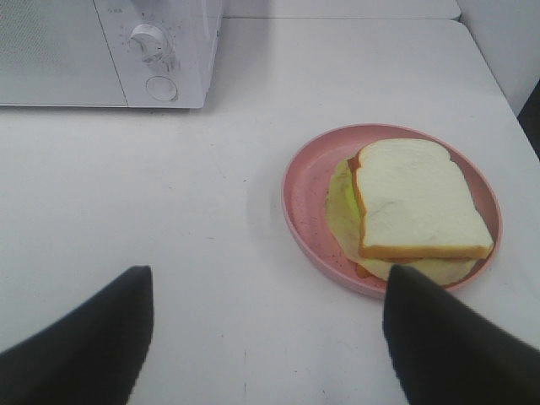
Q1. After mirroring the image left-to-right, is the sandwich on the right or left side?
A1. left

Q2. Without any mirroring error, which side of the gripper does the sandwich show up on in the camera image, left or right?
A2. right

